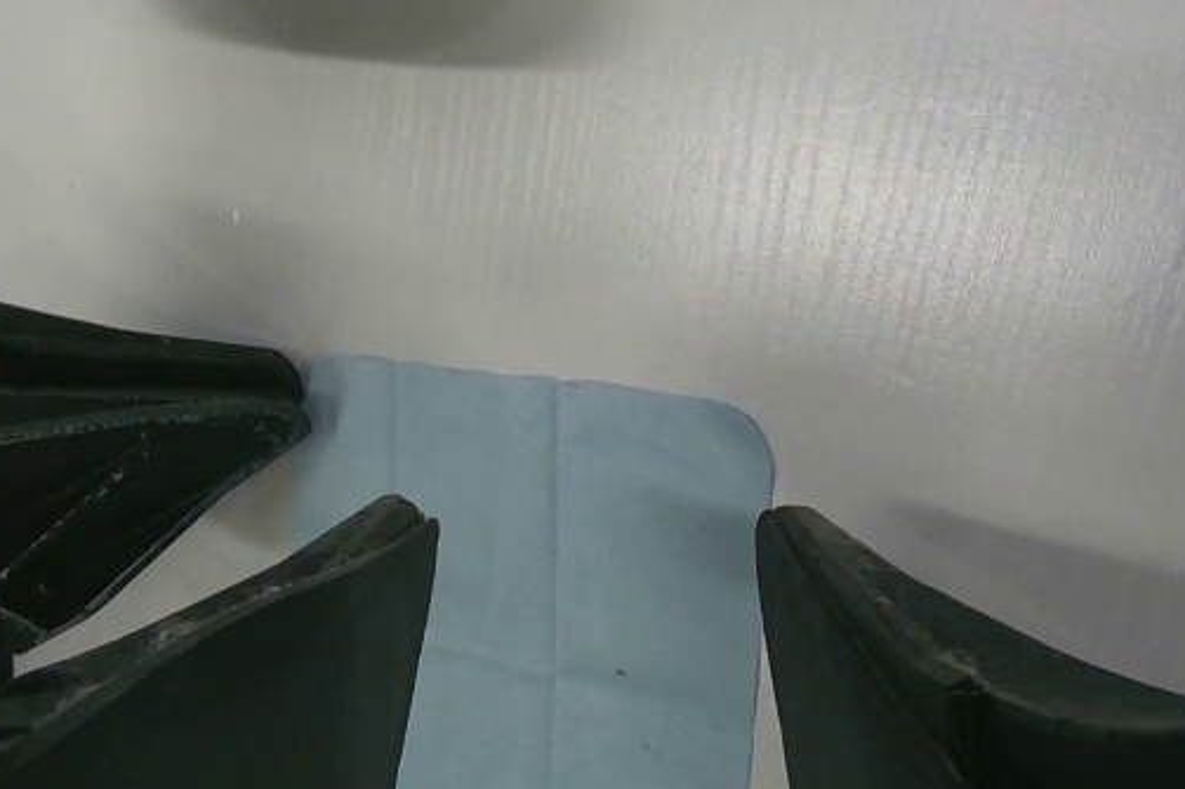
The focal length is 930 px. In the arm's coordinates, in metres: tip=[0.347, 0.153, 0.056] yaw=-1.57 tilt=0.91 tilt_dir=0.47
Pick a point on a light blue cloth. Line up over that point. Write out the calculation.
Light blue cloth: at (573, 785)
Going straight down, the gripper lands at: (715, 479)
Error right in the image ≈ -0.035 m
Error up in the image ≈ -0.076 m
Image right, in the arm's axes = (cos(yaw), sin(yaw)) = (cos(-1.57), sin(-1.57)) = (0.001, -1.000)
Image up, in the arm's axes = (-sin(yaw), cos(yaw)) = (1.000, 0.001)
Move = error right · image right + error up · image up = -0.035 · (0.001, -1.000) + (-0.076) · (1.000, 0.001) = (-0.076, 0.035) m
New position = tip + move = (0.347, 0.153) + (-0.076, 0.035) = (0.271, 0.188) m
Length of the move = √((-0.076)² + 0.035²) = 0.084 m
Already lined up (within 0.02 m)? 0.084 ≥ 0.02, so no
